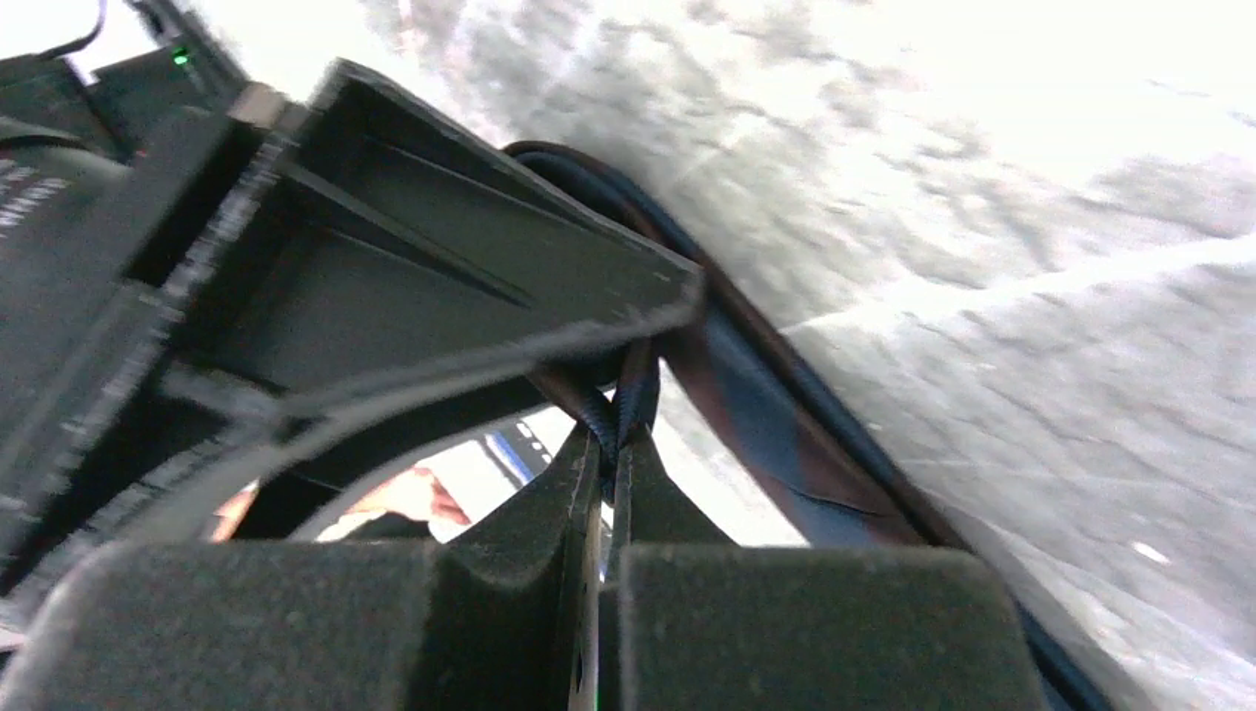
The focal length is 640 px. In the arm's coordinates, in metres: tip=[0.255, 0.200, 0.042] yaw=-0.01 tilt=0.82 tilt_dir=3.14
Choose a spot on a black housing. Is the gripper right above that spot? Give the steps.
Black housing: at (31, 185)
Where the gripper would land: (694, 371)
Gap right in the picture: about -0.085 m
Gap up in the picture: about 0.057 m
Picture right, in the arm's axes = (cos(yaw), sin(yaw)) = (cos(-0.01), sin(-0.01)) = (1.000, -0.010)
Picture up, in the arm's axes = (-sin(yaw), cos(yaw)) = (0.010, 1.000)
Move = gap right * picture right + gap up * picture up = -0.085 * (1.000, -0.010) + 0.057 * (0.010, 1.000) = (-0.084, 0.058) m
Target = tip + move = (0.255, 0.200) + (-0.084, 0.058) = (0.171, 0.258) m
Length of the move = sqrt((-0.084)^2 + 0.058^2) = 0.102 m
Lined up (within 0.02 m)? 0.102 >= 0.02, so no
